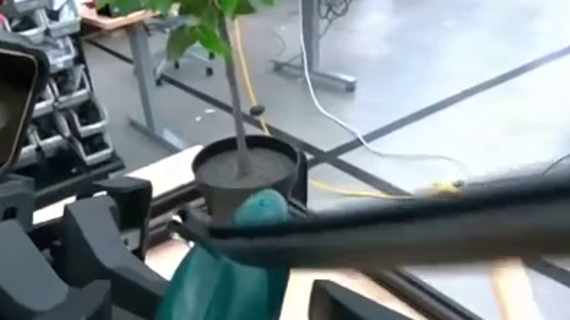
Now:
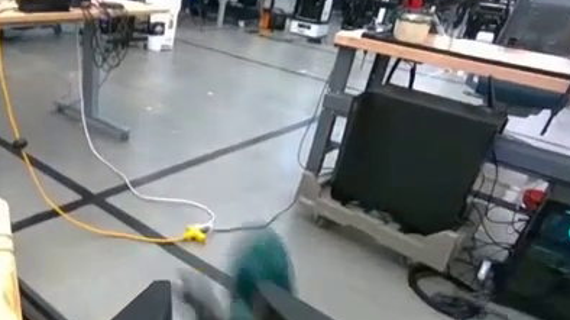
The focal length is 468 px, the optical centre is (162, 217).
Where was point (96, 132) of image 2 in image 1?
[319, 87]
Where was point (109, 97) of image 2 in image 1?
[329, 47]
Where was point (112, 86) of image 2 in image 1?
[332, 34]
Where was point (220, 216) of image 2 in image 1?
[475, 167]
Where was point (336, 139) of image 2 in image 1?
out of view
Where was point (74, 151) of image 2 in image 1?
[298, 109]
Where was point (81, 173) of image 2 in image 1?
[309, 131]
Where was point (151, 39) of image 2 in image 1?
out of view
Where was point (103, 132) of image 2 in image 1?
[326, 86]
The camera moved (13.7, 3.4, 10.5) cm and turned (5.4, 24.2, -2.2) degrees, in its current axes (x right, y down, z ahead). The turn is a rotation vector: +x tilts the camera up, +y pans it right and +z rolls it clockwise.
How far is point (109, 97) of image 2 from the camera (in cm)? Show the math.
In image 1: (329, 47)
Lens distortion: small
Corrected for the turn = (329, 47) rotated by (-5.4, -24.2, 2.2) degrees = (128, 106)
Shift in x = 128 - 109 = 19 px
Pixels from centre = 128 - 162 = -34 px
Depth = (focal length · move right - pixels from centre · move ahead) / shift = (468 · 13.7 - (-34) · 10.5) / 19 = (6411.6 - (-357)) / 19 = 6768.6 / 19 = 356.2 cm
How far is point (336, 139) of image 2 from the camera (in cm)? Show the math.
In image 1: out of view, so can't triangulate
Depth ≈ 252.3 cm
